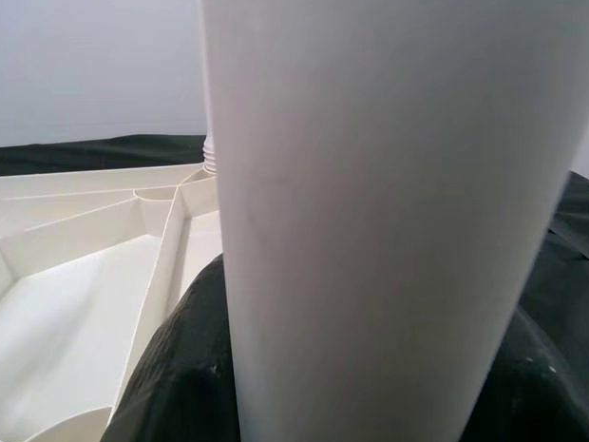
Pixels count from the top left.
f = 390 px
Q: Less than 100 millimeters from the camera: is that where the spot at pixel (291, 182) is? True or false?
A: True
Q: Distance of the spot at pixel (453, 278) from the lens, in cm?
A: Roughly 5.5 centimeters
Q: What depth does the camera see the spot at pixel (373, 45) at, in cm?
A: Roughly 4.4 centimeters
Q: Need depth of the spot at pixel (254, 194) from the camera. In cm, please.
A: Roughly 5.6 centimeters
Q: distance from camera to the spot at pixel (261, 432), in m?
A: Roughly 0.061 meters
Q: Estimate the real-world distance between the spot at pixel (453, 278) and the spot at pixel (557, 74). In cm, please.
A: Roughly 3.0 centimeters
